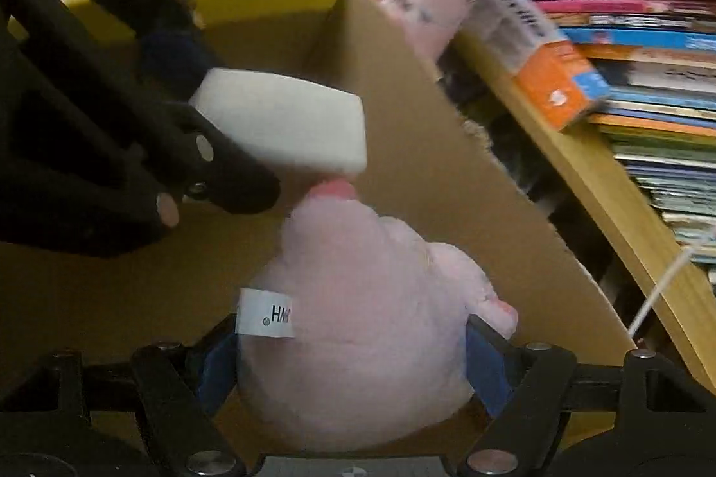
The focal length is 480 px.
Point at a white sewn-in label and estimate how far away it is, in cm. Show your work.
Position in the image: (265, 314)
Endpoints: (264, 337), (268, 291)
Size in pixels = sqrt((268 - 264)^2 + (337 - 291)^2) = 46 px
Actual size ≈ 1.0 cm
Depth = focal length * actual size / size in pixels = 480 * 1.0 / 46 = 10.4 cm
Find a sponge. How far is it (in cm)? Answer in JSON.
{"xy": [284, 122], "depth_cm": 13.8}
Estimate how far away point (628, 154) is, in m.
0.353
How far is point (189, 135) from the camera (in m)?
0.109
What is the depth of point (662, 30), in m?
0.294
